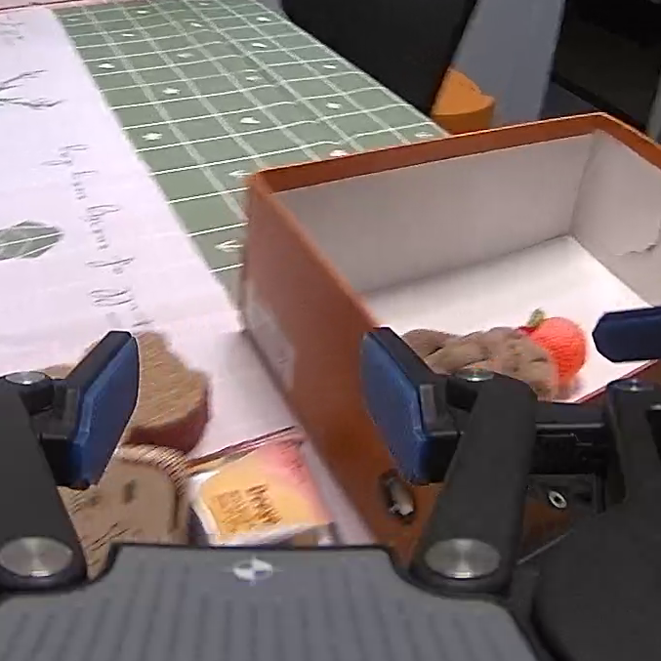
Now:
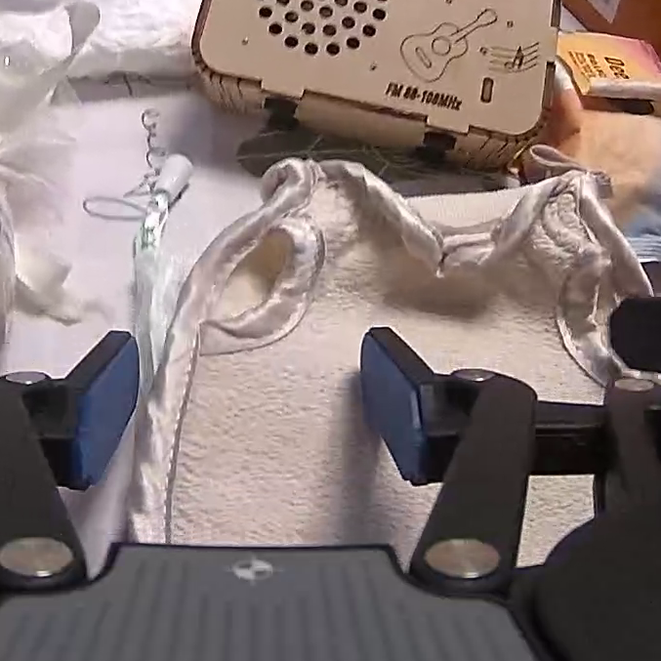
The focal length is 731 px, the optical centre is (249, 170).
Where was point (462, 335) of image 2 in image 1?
out of view
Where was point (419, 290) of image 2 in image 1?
out of view
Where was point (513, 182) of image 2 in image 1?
hidden
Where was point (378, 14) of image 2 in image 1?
hidden
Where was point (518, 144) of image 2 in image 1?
hidden
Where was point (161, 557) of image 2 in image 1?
on the gripper
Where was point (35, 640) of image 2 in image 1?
on the gripper
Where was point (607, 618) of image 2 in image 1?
on the gripper
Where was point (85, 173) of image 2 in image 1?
out of view
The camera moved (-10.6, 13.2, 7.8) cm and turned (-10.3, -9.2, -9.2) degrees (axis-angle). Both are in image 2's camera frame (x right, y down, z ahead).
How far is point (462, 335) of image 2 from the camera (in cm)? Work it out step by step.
In image 1: out of view, so can't triangulate
Depth: about 17.2 cm
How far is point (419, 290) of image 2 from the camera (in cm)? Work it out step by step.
In image 1: out of view, so can't triangulate
Depth: about 18.0 cm
